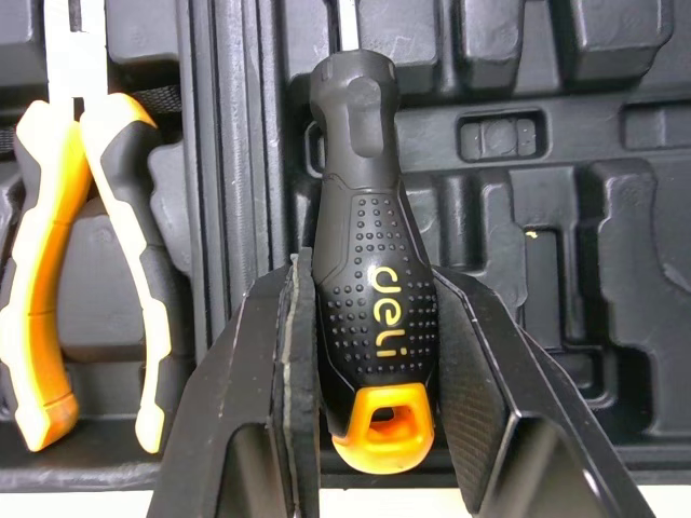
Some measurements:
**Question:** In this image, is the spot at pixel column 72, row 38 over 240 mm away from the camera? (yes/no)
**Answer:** no

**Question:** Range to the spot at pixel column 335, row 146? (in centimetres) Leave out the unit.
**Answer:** 8.8

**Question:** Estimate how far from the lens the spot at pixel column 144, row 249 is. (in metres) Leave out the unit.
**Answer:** 0.114

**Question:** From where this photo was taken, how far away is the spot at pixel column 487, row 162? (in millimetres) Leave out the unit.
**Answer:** 122

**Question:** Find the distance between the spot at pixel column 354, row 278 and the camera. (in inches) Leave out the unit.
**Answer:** 3.1

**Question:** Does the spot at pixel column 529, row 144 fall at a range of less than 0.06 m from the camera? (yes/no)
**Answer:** no

